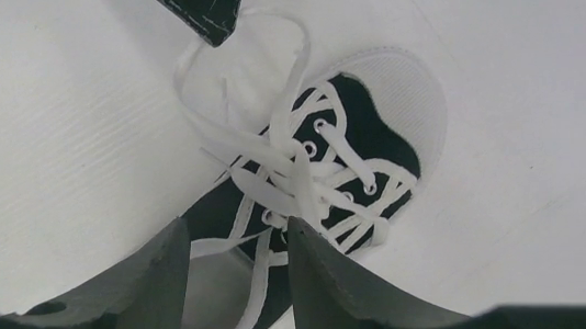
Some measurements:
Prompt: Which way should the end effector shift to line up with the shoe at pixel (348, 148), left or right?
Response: right

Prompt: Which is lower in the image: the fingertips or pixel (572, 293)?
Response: pixel (572, 293)

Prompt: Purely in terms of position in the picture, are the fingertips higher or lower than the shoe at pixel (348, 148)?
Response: lower

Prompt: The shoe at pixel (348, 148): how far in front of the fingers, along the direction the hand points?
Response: 7.1 cm

